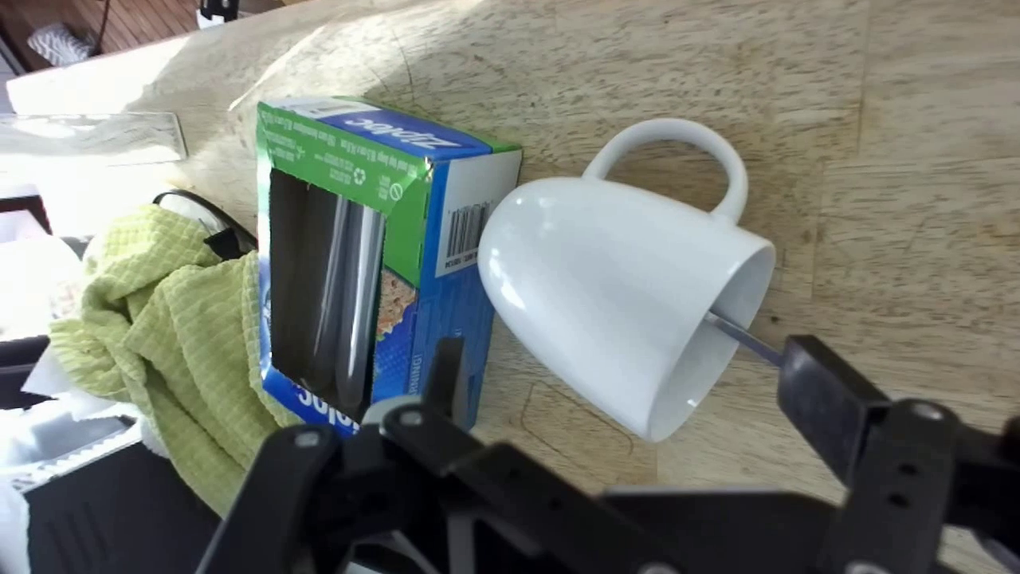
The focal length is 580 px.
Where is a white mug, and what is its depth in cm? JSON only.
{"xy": [610, 264], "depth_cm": 22.6}
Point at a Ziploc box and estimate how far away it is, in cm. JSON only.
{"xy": [359, 158], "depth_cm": 28.6}
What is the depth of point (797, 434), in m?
0.283
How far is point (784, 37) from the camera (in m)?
0.240
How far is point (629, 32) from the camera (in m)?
0.274
